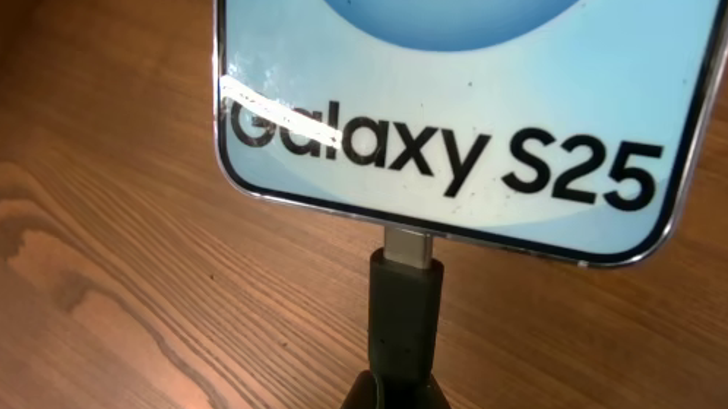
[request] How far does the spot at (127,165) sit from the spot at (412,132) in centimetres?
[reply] 55.6 centimeters
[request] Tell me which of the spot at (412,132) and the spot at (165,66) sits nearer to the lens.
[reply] The spot at (412,132)
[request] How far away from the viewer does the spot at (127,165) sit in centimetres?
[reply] 54.2 centimeters
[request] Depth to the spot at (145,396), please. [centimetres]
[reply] 45.6 centimeters
